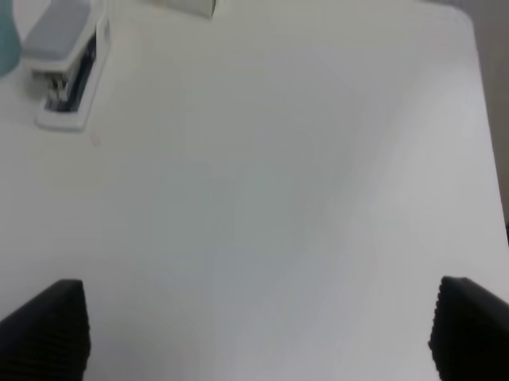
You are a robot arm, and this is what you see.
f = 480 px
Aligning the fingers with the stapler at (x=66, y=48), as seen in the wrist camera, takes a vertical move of 0.032 meters up.
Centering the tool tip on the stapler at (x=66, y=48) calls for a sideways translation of 0.158 meters to the left.
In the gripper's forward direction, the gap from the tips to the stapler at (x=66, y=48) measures 0.320 meters.
